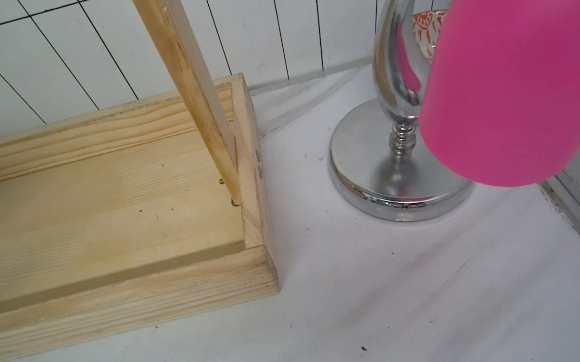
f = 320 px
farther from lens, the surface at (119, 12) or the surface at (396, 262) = the surface at (119, 12)
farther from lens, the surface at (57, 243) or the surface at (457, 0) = the surface at (57, 243)
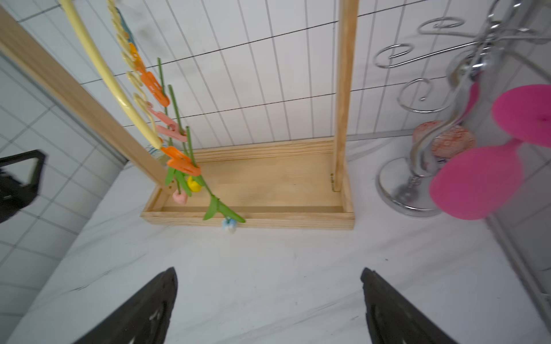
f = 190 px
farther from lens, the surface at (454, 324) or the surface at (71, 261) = the surface at (71, 261)
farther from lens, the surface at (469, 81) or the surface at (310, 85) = the surface at (310, 85)
